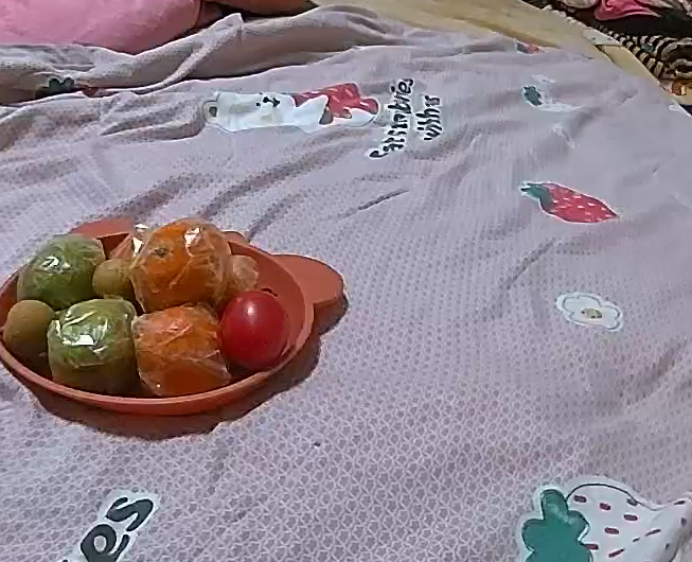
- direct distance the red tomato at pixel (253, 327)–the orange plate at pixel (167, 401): 0.045 metres
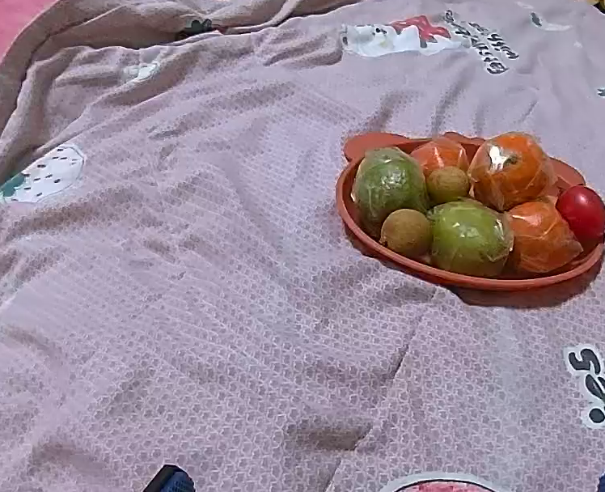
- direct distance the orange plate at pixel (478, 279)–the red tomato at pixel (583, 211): 0.080 metres
